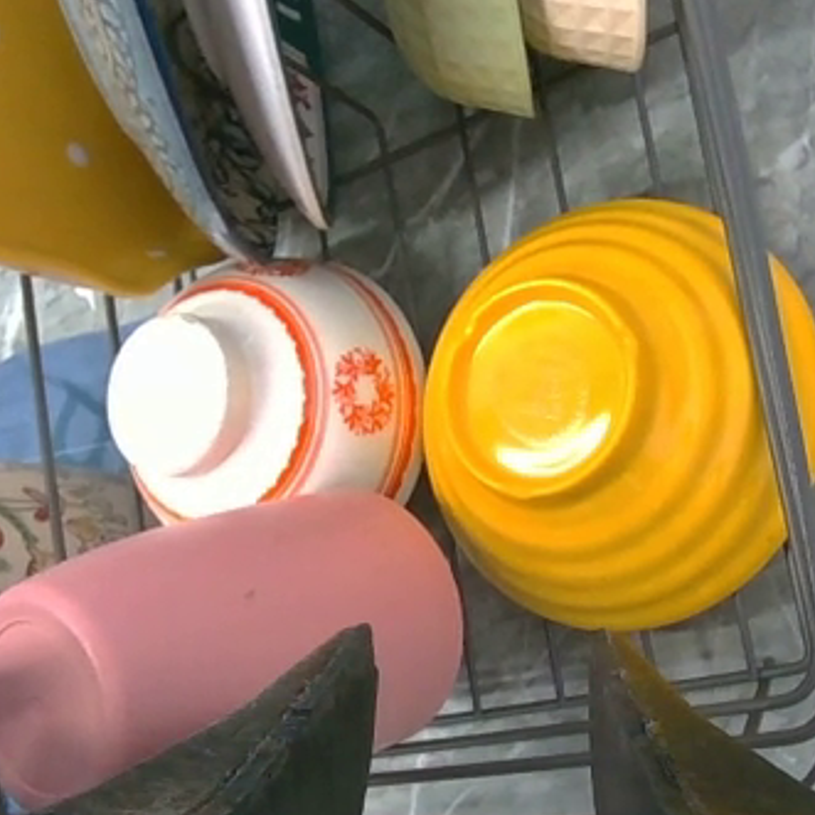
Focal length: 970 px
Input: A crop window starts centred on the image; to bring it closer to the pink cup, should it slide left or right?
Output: left
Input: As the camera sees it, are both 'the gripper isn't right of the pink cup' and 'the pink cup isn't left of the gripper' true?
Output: no
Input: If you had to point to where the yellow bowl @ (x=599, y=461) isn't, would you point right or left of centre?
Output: left
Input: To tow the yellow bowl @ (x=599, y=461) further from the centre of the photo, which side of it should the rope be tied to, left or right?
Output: right
